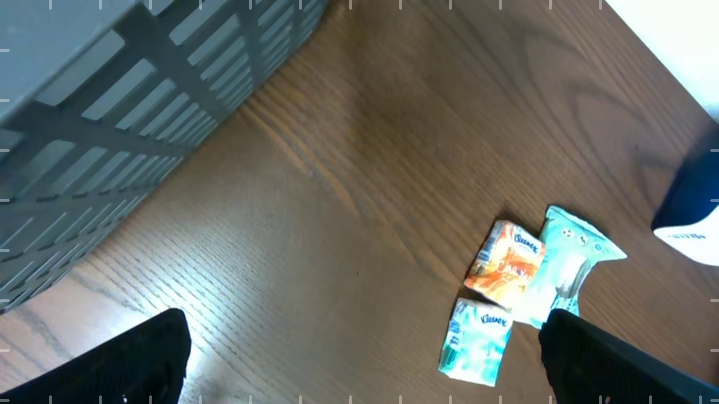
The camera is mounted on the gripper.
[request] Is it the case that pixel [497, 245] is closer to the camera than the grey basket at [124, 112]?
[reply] no
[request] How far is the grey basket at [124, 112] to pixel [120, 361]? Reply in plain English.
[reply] About 3.8 inches, straight-line.
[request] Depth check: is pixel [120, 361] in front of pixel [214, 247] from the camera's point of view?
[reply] yes
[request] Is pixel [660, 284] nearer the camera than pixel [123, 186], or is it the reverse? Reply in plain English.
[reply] Looks like pixel [123, 186].
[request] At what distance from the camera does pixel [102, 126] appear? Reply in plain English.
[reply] It's about 5.0 inches away.
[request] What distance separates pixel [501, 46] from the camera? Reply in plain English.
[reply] Roughly 14.6 inches from the viewpoint.
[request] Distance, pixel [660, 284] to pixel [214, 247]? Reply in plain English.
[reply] roughly 19.0 inches
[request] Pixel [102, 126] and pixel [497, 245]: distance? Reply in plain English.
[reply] Around 12.4 inches.
